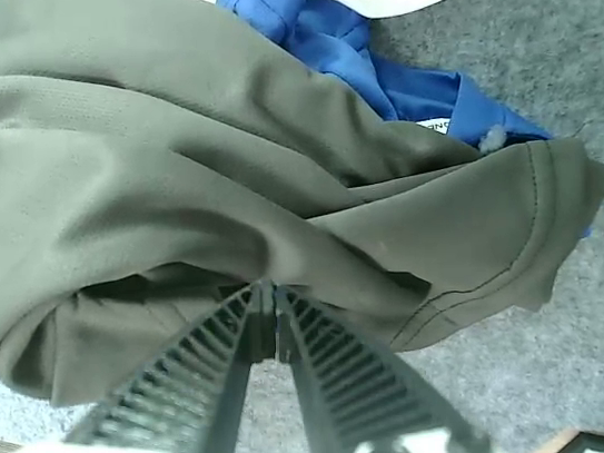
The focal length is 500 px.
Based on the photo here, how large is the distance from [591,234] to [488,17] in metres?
0.101

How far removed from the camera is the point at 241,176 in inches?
6.05

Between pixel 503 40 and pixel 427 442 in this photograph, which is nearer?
pixel 427 442

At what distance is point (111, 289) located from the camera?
145 millimetres

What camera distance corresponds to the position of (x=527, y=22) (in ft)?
0.658

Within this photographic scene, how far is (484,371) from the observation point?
0.777 feet

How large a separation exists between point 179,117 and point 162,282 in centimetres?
5.1

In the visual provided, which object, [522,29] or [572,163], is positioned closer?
[572,163]

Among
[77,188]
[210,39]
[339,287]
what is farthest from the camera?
[339,287]

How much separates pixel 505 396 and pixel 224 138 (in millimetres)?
179

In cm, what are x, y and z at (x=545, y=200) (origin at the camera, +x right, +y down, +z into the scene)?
(8.3, -0.9, 17.1)

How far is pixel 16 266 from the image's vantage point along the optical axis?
13.8cm

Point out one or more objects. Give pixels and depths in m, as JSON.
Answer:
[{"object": "olive shirt", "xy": [148, 166], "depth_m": 0.138}, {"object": "blue shirt", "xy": [393, 77], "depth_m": 0.212}]

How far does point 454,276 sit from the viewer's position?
190 mm

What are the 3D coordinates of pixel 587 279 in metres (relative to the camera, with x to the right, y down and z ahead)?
(0.123, 0.023, 0.218)

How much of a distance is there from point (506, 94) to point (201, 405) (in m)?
0.180

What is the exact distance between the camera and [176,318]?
5.95 inches

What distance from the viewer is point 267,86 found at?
162 millimetres
